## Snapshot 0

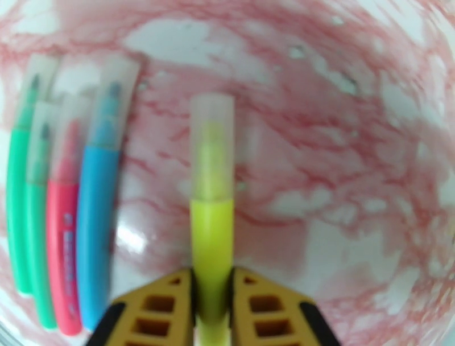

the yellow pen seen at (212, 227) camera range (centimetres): 7.9
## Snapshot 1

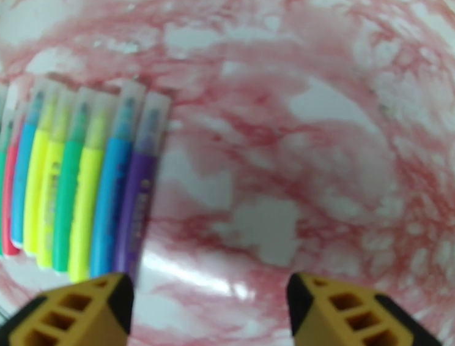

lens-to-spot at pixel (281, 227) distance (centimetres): 15.2
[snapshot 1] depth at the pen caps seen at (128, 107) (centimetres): 14.5
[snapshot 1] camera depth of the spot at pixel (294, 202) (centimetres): 15.1
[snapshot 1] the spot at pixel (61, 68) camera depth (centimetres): 15.0
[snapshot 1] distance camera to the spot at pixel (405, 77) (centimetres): 14.8
